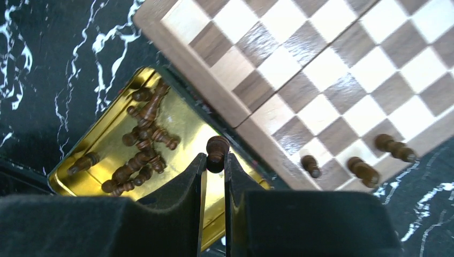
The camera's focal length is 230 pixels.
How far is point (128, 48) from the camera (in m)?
0.245
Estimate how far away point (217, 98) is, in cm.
22.5
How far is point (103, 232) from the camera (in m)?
0.031
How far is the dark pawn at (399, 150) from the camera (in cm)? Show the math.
True size ≈ 4.0 cm
Edges: (375, 138), (416, 159)
Apparent size = sqrt((416 - 375)^2 + (159 - 138)^2) = 46 px
Depth = focal length * true size / apparent size = 230 * 4.0 / 46 = 20.0 cm
